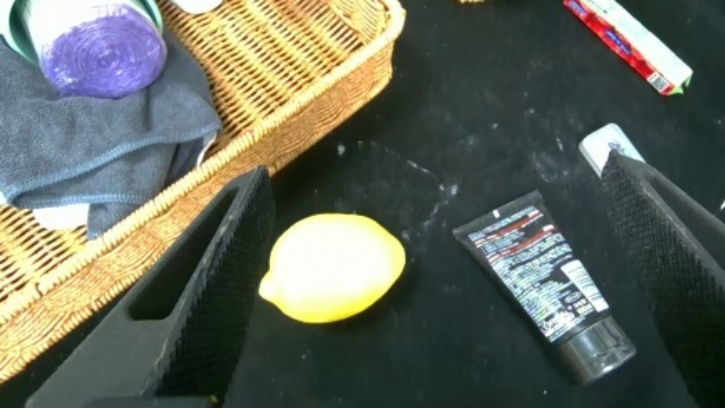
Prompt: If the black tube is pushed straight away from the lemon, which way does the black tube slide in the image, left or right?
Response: Right.

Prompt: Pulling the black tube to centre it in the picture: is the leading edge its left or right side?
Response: Left.

